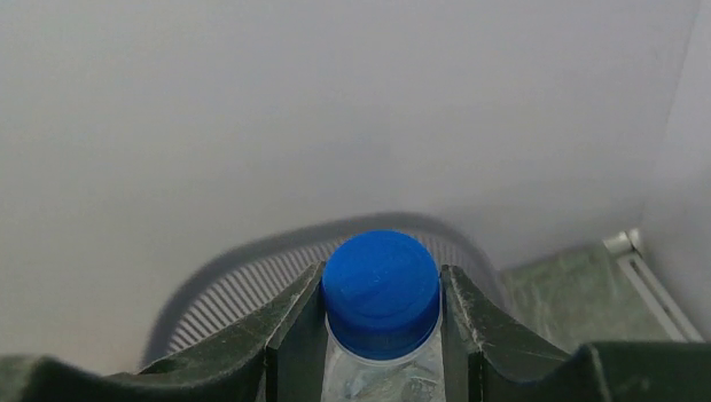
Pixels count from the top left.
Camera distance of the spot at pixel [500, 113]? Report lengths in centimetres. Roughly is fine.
49 cm.

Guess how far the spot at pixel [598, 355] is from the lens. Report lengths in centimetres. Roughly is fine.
3 cm.

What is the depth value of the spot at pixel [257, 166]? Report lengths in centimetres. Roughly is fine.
49 cm.

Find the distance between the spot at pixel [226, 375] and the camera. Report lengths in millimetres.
68 mm.

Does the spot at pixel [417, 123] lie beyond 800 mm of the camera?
No.

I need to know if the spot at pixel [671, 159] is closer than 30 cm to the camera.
No.

